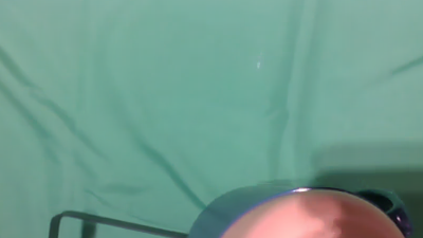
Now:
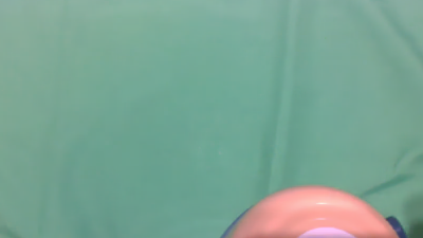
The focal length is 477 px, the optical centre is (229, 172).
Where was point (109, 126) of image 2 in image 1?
[139, 1]
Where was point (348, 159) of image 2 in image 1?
[379, 35]
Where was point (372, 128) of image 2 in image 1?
[407, 2]
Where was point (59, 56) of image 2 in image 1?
out of view
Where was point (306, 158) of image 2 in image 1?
[334, 34]
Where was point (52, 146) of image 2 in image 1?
[86, 21]
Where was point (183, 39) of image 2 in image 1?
out of view
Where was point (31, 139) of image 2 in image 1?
[66, 14]
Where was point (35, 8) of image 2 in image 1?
out of view
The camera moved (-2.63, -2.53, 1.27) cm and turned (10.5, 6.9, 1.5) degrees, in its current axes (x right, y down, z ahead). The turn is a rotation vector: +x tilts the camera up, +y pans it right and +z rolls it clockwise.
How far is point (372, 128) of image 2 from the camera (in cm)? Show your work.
In image 1: (407, 2)
Lens distortion: small
With the camera's turn undone = (407, 2) rotated by (-10.5, -6.9, -1.5) degrees = (334, 96)
Parallax in x = 334 - 372 = -38 px
Pixels from centre = 334 - 229 = 105 px
Depth = (focal length * move right - pixels from centre * move ahead) / parallax = (477 * (-2.63) - 105 * 1.27) / (-38) = (-1254.51 - 133.35) / (-38) = -1387.86 / (-38) = 36.5 cm
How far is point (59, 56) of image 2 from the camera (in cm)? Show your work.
In image 1: out of view, so can't triangulate
Depth: about 36.5 cm
